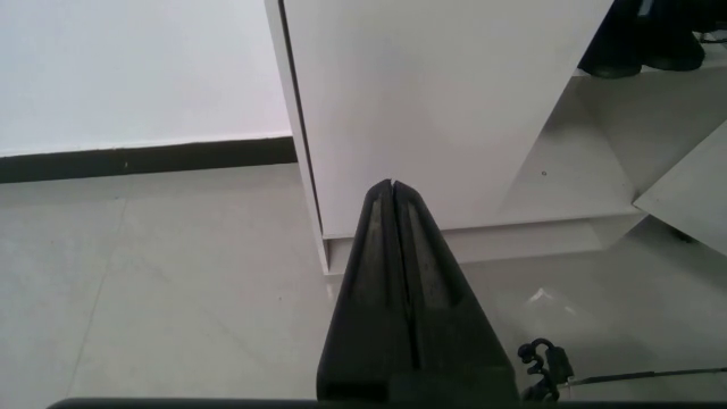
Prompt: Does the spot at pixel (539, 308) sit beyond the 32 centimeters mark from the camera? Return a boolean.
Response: True

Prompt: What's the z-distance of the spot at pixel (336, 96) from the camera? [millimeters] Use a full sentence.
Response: Seen from the camera, the spot at pixel (336, 96) lies at a depth of 307 millimeters.

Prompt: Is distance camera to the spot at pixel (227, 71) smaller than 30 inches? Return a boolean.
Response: True

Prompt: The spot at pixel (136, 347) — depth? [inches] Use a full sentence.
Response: The range from the camera to the spot at pixel (136, 347) is 21.1 inches.

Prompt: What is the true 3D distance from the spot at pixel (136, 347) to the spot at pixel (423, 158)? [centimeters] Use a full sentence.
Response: Measured in 3D, the distance from the spot at pixel (136, 347) to the spot at pixel (423, 158) is 48.7 centimeters.

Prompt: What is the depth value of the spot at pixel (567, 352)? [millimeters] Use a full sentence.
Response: Along the camera's viewing axis, the spot at pixel (567, 352) is 543 millimeters out.

